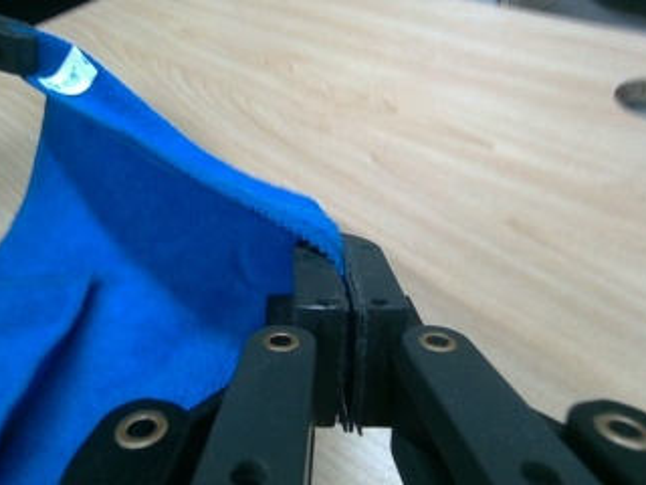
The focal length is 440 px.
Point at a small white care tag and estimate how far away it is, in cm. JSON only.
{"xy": [73, 77], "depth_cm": 26.0}
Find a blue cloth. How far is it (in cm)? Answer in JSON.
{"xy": [105, 310], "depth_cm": 22.8}
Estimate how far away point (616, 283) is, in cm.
20.4
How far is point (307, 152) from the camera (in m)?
0.291
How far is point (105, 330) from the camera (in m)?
0.221
